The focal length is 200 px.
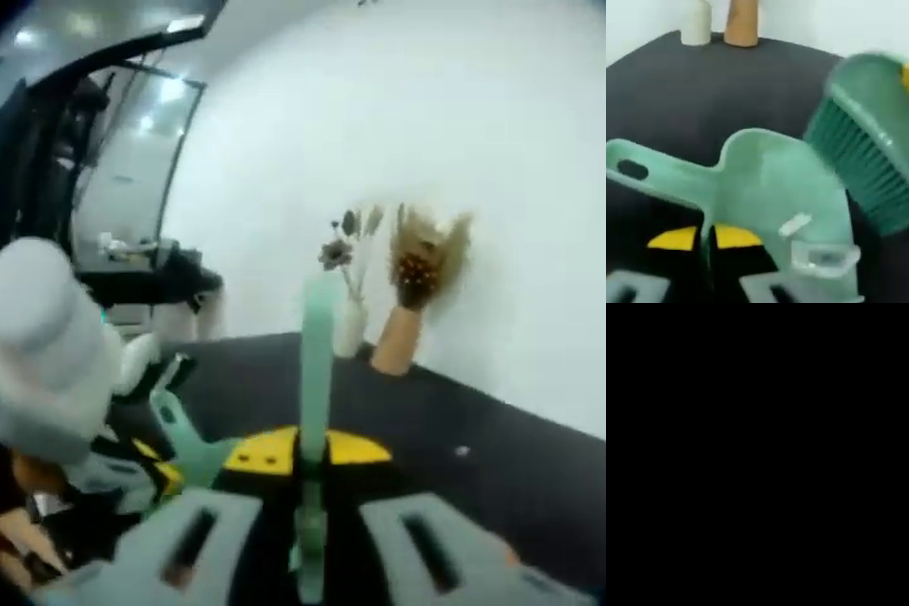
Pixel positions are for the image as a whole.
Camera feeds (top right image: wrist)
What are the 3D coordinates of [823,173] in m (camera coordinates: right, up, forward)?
(0.058, -0.020, 0.167)

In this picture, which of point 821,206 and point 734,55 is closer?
point 821,206

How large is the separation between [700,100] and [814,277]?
0.229 meters

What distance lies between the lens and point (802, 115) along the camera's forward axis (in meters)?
0.252

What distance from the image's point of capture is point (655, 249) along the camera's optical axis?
72 millimetres

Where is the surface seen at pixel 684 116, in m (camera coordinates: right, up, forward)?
(-0.082, 0.039, 0.211)

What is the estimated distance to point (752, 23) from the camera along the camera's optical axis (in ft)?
1.306

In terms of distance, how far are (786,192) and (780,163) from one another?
25mm

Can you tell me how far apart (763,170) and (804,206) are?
44 mm

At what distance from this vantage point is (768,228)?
137 millimetres

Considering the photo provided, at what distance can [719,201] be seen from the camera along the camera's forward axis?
4.83 inches

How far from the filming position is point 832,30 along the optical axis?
0.509 meters

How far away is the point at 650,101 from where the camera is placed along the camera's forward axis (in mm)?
221

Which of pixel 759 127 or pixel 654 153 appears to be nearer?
pixel 654 153

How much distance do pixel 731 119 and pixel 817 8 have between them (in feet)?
1.653

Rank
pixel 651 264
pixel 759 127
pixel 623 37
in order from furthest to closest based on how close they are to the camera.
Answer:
pixel 623 37 → pixel 759 127 → pixel 651 264

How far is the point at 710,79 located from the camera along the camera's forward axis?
11.18 inches
